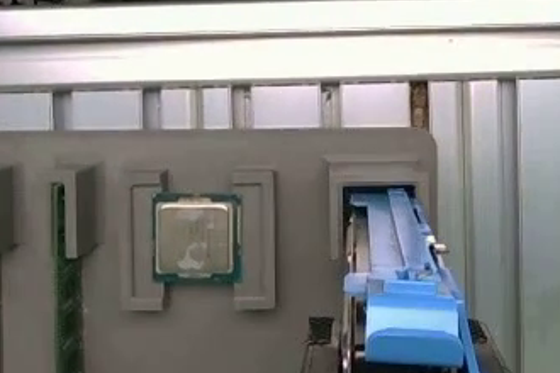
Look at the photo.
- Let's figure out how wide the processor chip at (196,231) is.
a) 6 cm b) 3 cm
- b
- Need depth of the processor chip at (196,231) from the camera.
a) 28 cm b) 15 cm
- a
